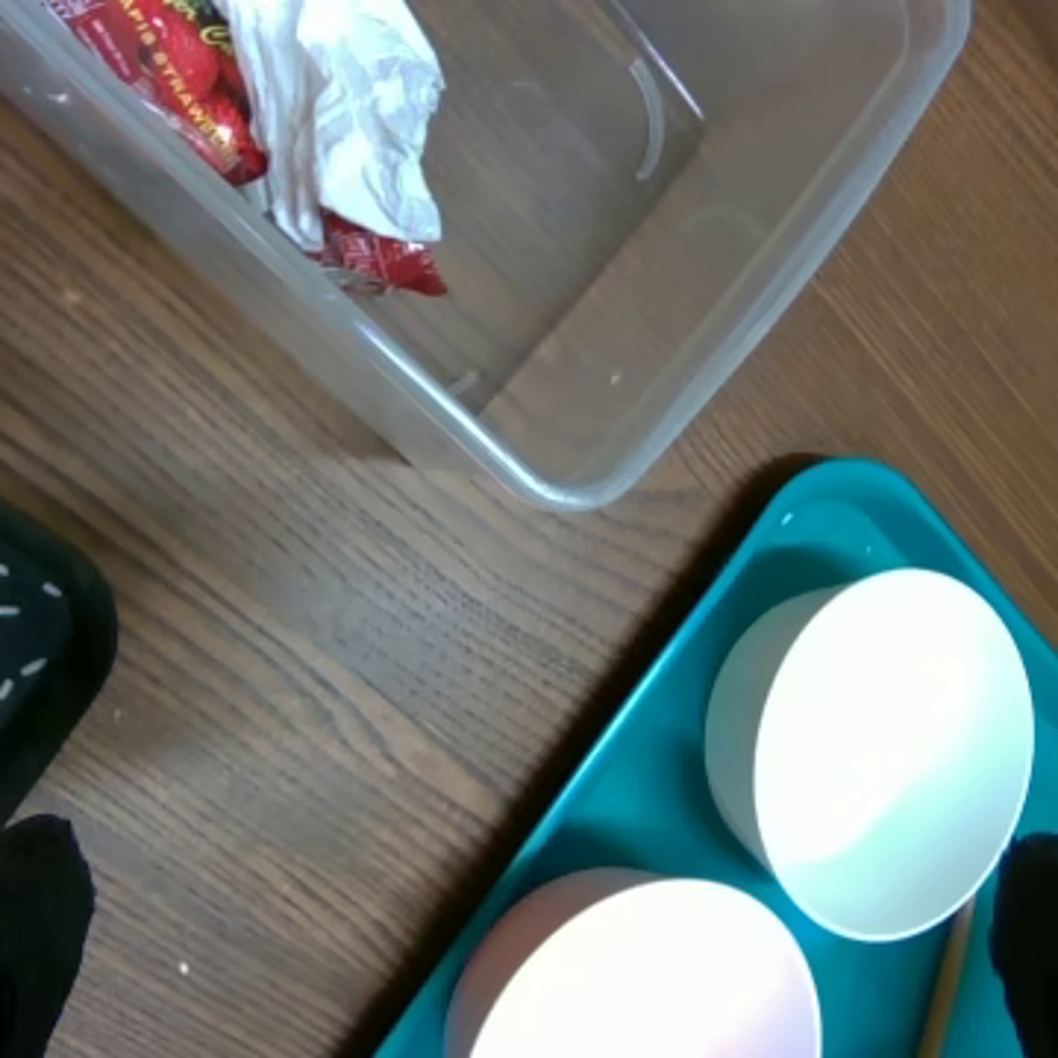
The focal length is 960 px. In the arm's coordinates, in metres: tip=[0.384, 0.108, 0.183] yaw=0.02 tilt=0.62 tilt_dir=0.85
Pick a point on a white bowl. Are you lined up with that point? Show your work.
White bowl: pixel (636, 965)
Spot straight below the gripper: (242, 644)
Error right in the picture ~ 0.105 m
Error up in the picture ~ -0.094 m
Picture right, in the arm's axes = (cos(yaw), sin(yaw)) = (cos(0.02), sin(0.02)) = (1.000, 0.020)
Picture up, in the arm's axes = (-sin(yaw), cos(yaw)) = (-0.020, 1.000)
Move = error right * picture right + error up * picture up = 0.105 * (1.000, 0.020) + (-0.094) * (-0.020, 1.000) = (0.107, -0.092) m
Goal = tip + move = (0.384, 0.108) + (0.107, -0.092) = (0.491, 0.016) m
Distance to move = sqrt(0.107**2 + (-0.092)**2) = 0.141 m
Lined up (within 0.02 m)? 0.141 >= 0.02, so no
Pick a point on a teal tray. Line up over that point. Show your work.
Teal tray: pixel (850, 524)
Spot straight below the gripper: (242, 644)
Error right in the picture ~ 0.215 m
Error up in the picture ~ 0.035 m
Picture right, in the arm's axes = (cos(yaw), sin(yaw)) = (cos(0.02), sin(0.02)) = (1.000, 0.020)
Picture up, in the arm's axes = (-sin(yaw), cos(yaw)) = (-0.020, 1.000)
Move = error right * picture right + error up * picture up = 0.215 * (1.000, 0.020) + 0.035 * (-0.020, 1.000) = (0.214, 0.039) m
Goal = tip + move = (0.384, 0.108) + (0.214, 0.039) = (0.598, 0.147) m
Distance to move = sqrt(0.214**2 + 0.039**2) = 0.218 m
Already lined up (within 0.02 m)? 0.218 >= 0.02, so no
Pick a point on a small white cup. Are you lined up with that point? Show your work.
Small white cup: pixel (871, 724)
Spot straight below the gripper: (242, 644)
Error right in the picture ~ 0.216 m
Error up in the picture ~ -0.037 m
Picture right, in the arm's axes = (cos(yaw), sin(yaw)) = (cos(0.02), sin(0.02)) = (1.000, 0.020)
Picture up, in the arm's axes = (-sin(yaw), cos(yaw)) = (-0.020, 1.000)
Move = error right * picture right + error up * picture up = 0.216 * (1.000, 0.020) + (-0.037) * (-0.020, 1.000) = (0.217, -0.033) m
Goal = tip + move = (0.384, 0.108) + (0.217, -0.033) = (0.601, 0.075) m
Distance to move = sqrt(0.217**2 + (-0.033)**2) = 0.219 m
Lined up (within 0.02 m)? 0.219 >= 0.02, so no
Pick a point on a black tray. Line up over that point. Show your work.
Black tray: pixel (60, 630)
Spot straight below the gripper: (242, 644)
Error right in the picture ~ -0.045 m
Error up in the picture ~ 0.006 m
Picture right, in the arm's axes = (cos(yaw), sin(yaw)) = (cos(0.02), sin(0.02)) = (1.000, 0.020)
Picture up, in the arm's axes = (-sin(yaw), cos(yaw)) = (-0.020, 1.000)
Move = error right * picture right + error up * picture up = -0.045 * (1.000, 0.020) + 0.006 * (-0.020, 1.000) = (-0.045, 0.005) m
Goal = tip + move = (0.384, 0.108) + (-0.045, 0.005) = (0.339, 0.113) m
Distance to move = sqrt((-0.045)**2 + 0.005**2) = 0.045 m
Already lined up (within 0.02 m)? 0.045 >= 0.02, so no
